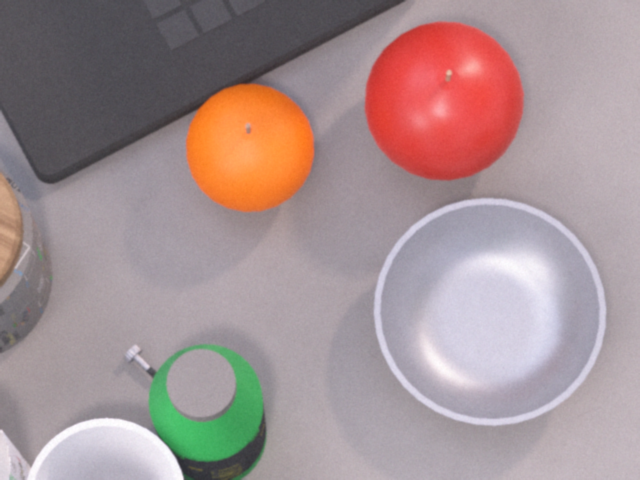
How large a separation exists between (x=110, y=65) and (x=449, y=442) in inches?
10.04

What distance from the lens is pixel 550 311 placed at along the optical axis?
1178 millimetres

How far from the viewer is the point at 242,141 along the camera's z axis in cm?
114.4

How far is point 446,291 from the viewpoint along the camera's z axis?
118.2cm

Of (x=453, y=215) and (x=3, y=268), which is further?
(x=453, y=215)

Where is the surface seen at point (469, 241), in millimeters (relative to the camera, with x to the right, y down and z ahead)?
(74, 1, 1182)

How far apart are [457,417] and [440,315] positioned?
0.062 metres

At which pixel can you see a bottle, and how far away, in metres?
(209, 412), 1.028 metres

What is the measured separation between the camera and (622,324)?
1182 millimetres

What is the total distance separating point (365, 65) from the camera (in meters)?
1.214

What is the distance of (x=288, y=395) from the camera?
1.173 m

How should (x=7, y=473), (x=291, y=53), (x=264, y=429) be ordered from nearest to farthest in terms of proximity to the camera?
1. (x=7, y=473)
2. (x=264, y=429)
3. (x=291, y=53)

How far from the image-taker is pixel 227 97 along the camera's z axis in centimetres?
115.6

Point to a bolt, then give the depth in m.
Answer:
(139, 360), 1.170 m

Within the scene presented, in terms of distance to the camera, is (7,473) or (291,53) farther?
(291,53)

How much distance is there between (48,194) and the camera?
1.197 meters

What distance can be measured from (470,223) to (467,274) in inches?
1.05

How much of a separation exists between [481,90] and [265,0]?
137mm

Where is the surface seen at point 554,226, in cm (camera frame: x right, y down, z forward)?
(11.5, -0.7, 116.3)
